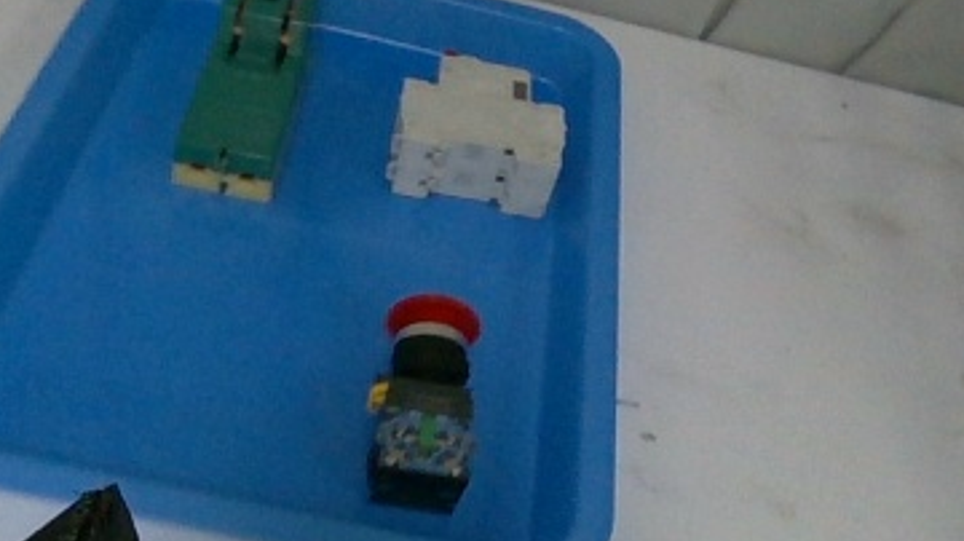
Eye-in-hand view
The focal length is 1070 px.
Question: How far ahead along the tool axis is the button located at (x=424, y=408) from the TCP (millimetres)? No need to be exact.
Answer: Counting only the direction the gripper points, the button located at (x=424, y=408) is ahead of the jaw tips by 232 millimetres.

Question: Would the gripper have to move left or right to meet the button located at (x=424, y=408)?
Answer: To grasp the button located at (x=424, y=408), the jaws have to slide left.

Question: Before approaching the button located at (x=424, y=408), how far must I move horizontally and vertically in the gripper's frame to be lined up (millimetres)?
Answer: To center the button located at (x=424, y=408) on the tool axis, the gripper moves 18 millimetres to the left and 163 millimetres down.

